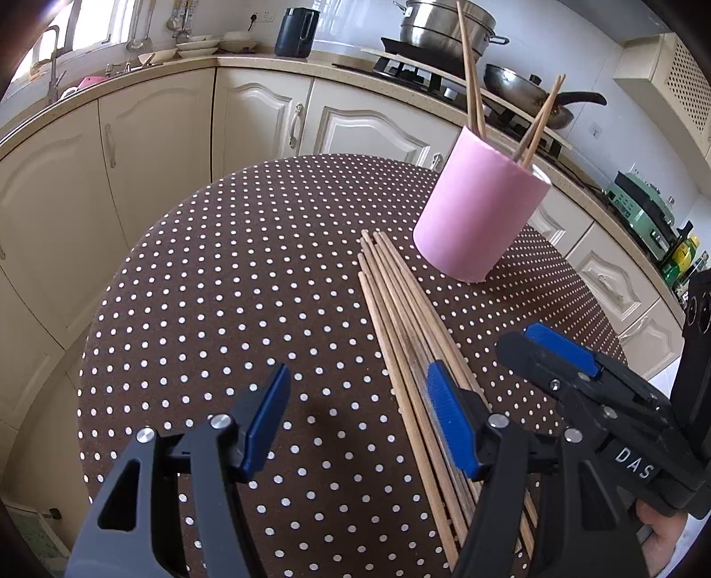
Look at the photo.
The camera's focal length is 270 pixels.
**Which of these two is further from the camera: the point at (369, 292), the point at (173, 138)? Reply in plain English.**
The point at (173, 138), it's more distant.

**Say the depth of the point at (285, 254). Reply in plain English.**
Its depth is about 7.4 inches.

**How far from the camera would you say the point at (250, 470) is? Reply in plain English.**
Depth: 2.4 inches.

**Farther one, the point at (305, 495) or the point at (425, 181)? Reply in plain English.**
Probably the point at (425, 181).

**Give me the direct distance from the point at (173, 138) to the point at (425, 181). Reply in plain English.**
Somewhere around 32.9 inches.

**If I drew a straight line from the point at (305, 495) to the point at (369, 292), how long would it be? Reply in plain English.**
That's roughly 5.0 inches.

